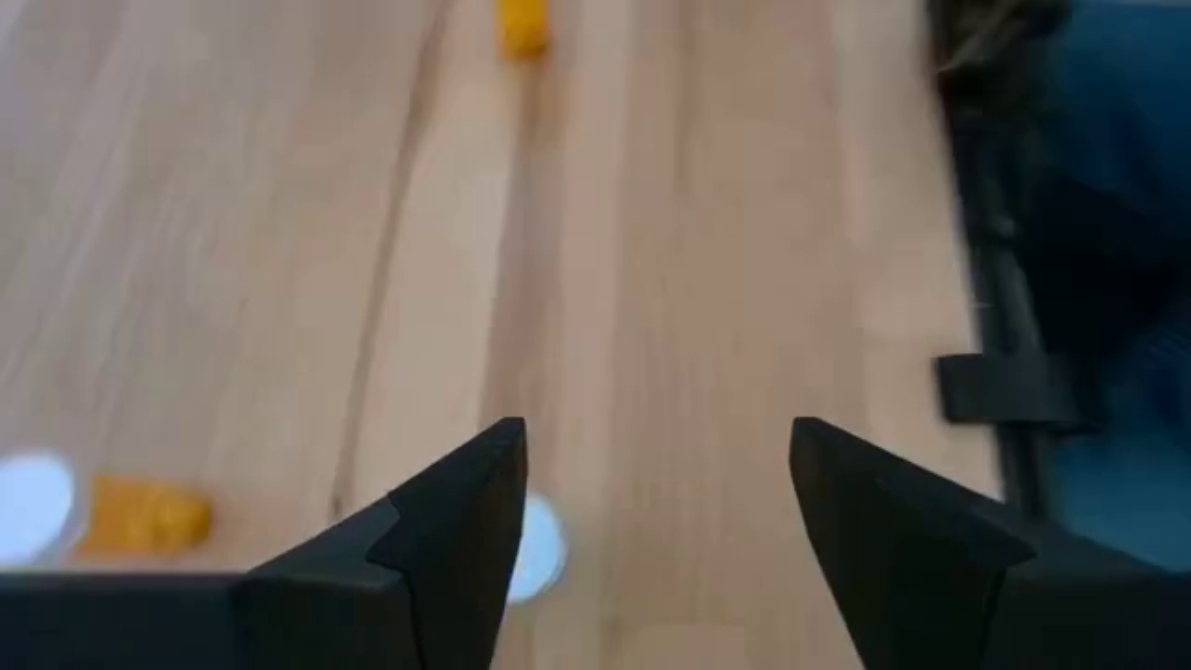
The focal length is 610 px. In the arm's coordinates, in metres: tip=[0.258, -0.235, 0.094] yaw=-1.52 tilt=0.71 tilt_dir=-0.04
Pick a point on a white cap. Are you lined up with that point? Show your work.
White cap: at (544, 542)
Going straight down, the gripper lands at: (609, 504)
Gap right in the image ~ -0.021 m
Gap up in the image ~ -0.013 m
Image right, in the arm's axes = (cos(yaw), sin(yaw)) = (cos(-1.52), sin(-1.52)) = (0.051, -0.999)
Image up, in the arm's axes = (-sin(yaw), cos(yaw)) = (0.999, 0.051)
Move = gap right * image right + gap up * image up = -0.021 * (0.051, -0.999) + (-0.013) * (0.999, 0.051) = (-0.014, 0.020) m
New position = tip + move = (0.258, -0.235) + (-0.014, 0.020) = (0.244, -0.215) m
Length of the move = sqrt((-0.014)**2 + 0.020**2) = 0.024 m
Lined up (within 0.02 m)? 0.024 >= 0.02, so no
